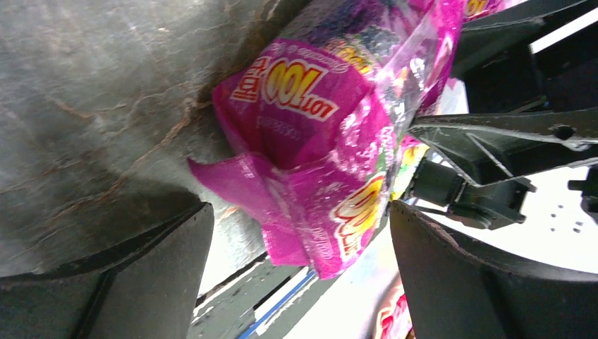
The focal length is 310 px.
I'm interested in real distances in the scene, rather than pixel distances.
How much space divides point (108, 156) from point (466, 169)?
0.209 meters

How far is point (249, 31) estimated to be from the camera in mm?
138

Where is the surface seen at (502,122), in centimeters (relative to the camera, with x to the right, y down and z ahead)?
(11.3, -2.7, 17.3)

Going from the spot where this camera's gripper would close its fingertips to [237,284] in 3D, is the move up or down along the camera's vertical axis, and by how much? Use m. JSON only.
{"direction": "down", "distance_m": 0.055}

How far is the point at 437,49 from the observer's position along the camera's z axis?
0.146m

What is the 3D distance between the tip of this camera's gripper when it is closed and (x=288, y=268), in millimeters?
119

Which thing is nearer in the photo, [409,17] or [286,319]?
[409,17]

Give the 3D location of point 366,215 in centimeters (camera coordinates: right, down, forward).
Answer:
(2.9, 2.1, 14.3)

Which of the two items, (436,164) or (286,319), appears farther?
(436,164)

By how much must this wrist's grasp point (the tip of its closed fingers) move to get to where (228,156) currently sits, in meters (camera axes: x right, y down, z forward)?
(-0.036, -0.026, 0.005)

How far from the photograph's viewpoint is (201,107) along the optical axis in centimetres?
13.1

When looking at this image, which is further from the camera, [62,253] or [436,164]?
[436,164]

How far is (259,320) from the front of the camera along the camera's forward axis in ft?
0.783

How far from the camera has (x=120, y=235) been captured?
12.1 cm

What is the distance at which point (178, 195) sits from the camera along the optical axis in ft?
0.449

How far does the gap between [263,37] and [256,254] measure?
0.136 metres

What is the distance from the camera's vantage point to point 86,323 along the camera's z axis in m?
0.063

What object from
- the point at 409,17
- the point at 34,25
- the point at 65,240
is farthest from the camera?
the point at 409,17

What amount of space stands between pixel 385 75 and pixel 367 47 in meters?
0.013

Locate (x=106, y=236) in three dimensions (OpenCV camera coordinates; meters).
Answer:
(-0.076, 0.025, 0.116)

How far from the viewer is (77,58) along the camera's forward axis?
90mm

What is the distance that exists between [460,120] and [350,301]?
14.51 inches

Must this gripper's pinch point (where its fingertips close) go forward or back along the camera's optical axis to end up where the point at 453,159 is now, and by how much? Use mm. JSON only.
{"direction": "forward", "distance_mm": 57}

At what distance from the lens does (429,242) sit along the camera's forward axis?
0.335 ft

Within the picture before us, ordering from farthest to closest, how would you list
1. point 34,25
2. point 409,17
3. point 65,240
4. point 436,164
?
1. point 436,164
2. point 409,17
3. point 65,240
4. point 34,25

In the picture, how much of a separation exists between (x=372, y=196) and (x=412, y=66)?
2.34 inches
